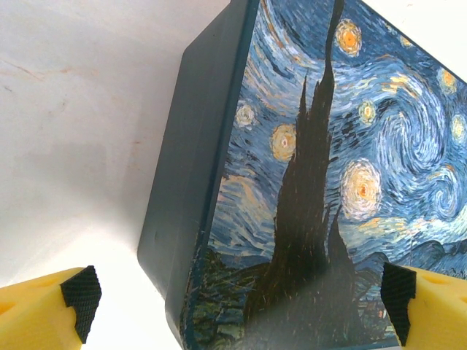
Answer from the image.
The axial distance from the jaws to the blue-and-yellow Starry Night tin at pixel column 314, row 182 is 1.5 cm.
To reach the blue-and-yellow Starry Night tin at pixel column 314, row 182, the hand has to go right.
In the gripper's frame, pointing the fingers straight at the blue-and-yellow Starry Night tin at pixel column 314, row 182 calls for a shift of 2.5 cm to the right and 2.9 cm up.
